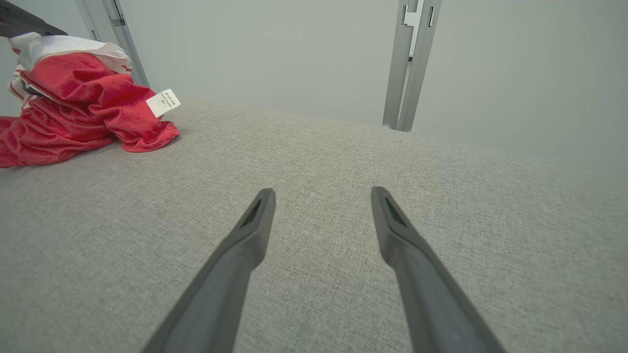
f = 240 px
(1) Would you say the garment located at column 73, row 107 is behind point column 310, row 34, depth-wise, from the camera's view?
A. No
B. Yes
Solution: A. No
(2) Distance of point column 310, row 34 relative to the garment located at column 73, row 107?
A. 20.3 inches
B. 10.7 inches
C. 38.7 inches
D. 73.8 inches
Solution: A. 20.3 inches
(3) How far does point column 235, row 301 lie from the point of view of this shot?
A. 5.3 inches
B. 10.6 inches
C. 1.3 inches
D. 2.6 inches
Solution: D. 2.6 inches
